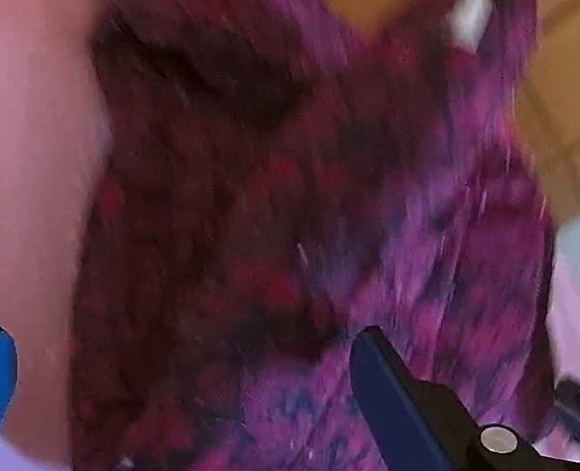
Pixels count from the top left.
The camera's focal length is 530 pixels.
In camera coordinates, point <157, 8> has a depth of 20.8 centimeters.
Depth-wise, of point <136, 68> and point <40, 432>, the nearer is point <40, 432>.
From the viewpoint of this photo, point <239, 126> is 21.9 centimeters away.
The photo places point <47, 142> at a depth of 16.6 centimeters.
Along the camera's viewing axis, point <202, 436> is 12.2 centimeters out.
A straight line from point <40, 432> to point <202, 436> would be 4.3 centimeters long.
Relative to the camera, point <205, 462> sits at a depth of 12.4 centimeters.
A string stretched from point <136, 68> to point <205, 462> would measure 16.4 centimeters.
